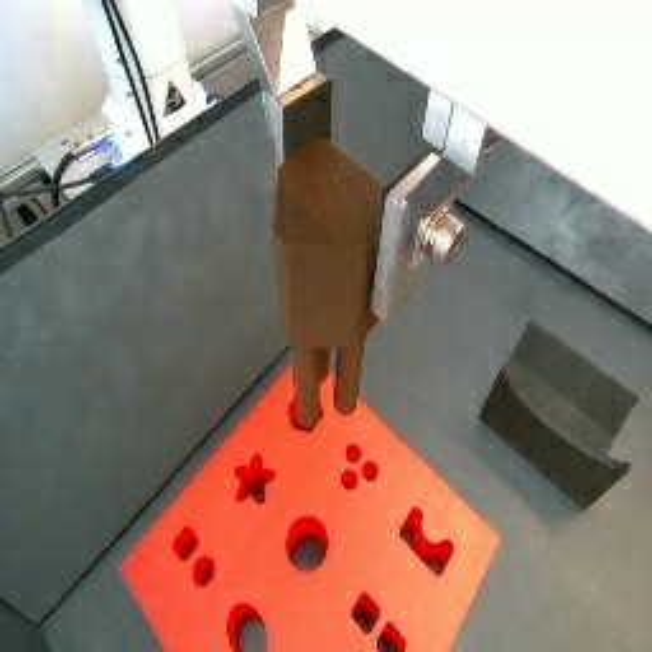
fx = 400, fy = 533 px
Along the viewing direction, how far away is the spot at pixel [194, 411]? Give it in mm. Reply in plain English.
From where the picture was taken, the spot at pixel [194, 411] is about 432 millimeters away.
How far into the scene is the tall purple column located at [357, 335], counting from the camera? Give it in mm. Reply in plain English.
This image doesn't seem to have a tall purple column in it.
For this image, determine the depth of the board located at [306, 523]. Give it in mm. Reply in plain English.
In this image, the depth of the board located at [306, 523] is roughly 361 millimeters.
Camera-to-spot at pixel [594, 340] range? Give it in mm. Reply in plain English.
Along the camera's viewing axis, the spot at pixel [594, 340] is 495 millimeters out.
